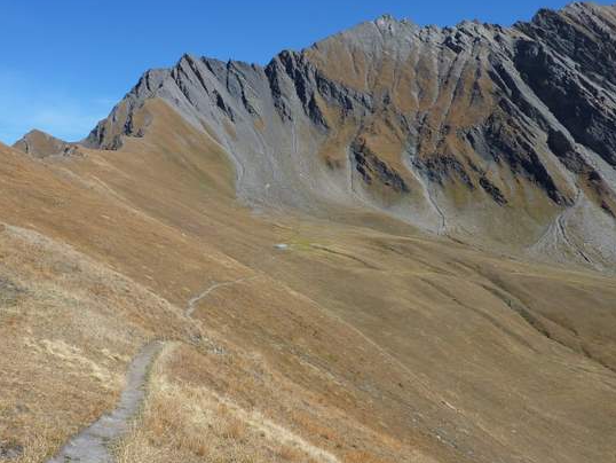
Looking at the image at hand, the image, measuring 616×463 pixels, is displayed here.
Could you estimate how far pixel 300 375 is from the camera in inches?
1612

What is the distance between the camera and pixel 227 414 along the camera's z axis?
2069 cm

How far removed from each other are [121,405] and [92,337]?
896 cm

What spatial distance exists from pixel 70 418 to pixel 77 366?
668cm

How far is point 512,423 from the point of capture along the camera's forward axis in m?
58.1

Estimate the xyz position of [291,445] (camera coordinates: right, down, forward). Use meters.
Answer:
(-0.61, 7.67, 19.54)

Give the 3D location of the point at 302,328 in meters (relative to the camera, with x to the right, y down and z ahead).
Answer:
(-0.52, 9.01, 51.07)

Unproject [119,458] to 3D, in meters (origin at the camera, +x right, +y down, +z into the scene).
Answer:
(-4.11, 4.96, 11.65)

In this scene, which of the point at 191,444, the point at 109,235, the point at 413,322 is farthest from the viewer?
the point at 413,322

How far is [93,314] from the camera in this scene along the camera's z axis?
95.6 ft

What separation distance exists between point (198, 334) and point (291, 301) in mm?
22891

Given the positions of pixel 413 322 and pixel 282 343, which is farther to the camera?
pixel 413 322

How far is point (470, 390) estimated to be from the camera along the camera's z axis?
203 feet

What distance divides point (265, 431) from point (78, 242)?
3236cm

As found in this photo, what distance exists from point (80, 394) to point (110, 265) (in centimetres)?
2877

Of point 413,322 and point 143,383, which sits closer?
point 143,383

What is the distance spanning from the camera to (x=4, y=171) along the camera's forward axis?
5853cm

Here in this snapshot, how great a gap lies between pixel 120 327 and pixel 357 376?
77.3ft

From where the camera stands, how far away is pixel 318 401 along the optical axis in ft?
118

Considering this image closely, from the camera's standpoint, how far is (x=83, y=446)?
1293 centimetres

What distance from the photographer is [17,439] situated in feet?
39.3

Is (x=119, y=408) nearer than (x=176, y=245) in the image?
Yes

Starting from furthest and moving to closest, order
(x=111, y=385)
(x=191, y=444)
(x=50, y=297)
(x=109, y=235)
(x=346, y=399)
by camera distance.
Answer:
1. (x=109, y=235)
2. (x=346, y=399)
3. (x=50, y=297)
4. (x=111, y=385)
5. (x=191, y=444)
